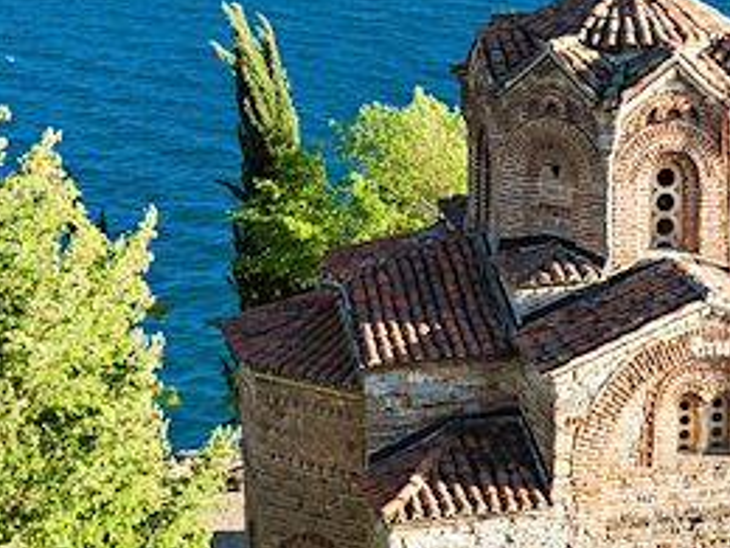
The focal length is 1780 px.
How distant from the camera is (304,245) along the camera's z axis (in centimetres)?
4262

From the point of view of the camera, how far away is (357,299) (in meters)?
27.9

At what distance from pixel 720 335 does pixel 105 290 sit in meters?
9.30

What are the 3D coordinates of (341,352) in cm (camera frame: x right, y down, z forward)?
(-33, 121, 2825)

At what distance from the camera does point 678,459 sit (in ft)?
84.8

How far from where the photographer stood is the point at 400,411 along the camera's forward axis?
2699cm

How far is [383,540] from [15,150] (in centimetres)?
4611

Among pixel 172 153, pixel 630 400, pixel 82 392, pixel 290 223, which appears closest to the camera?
pixel 82 392

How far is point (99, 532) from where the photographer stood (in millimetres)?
19779

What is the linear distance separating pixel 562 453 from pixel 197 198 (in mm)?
38811

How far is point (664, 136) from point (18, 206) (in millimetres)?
10797

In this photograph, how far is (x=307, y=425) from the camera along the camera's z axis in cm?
2864

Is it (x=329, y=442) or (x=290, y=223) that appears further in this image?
(x=290, y=223)

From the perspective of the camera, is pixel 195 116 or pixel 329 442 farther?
pixel 195 116

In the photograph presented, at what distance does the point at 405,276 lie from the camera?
93.2 ft

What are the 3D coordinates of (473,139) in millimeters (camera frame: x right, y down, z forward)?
(1741, -2166, 28688)

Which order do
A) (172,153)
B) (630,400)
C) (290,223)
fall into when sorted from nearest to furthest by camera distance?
(630,400), (290,223), (172,153)

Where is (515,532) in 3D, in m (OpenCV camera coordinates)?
(2.18, 3.70, 25.85)

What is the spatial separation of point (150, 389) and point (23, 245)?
2.36 m

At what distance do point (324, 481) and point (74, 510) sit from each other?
9526 mm

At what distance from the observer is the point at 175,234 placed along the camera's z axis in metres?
60.6

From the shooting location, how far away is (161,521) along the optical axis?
20923 mm
